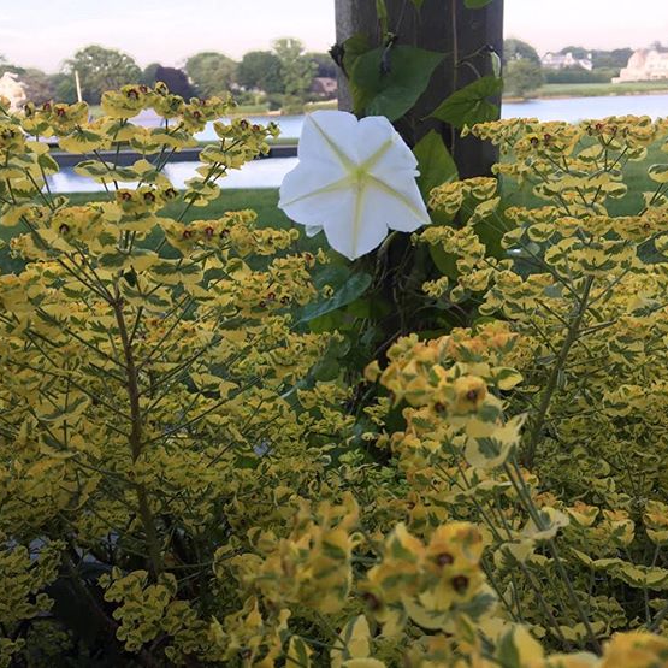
Tell me: the green stem @ 557,374 or the white morning glory flower, which is nearer the camera?
white morning glory flower

Judging by the image, how wide do you think the white morning glory flower is? Report lengths in centimeters. Just the number.
11.3

Straight-line distance, the white morning glory flower @ 353,182 to the green stem @ 557,374? Report lengths in centimeters. Just the number.
36.7

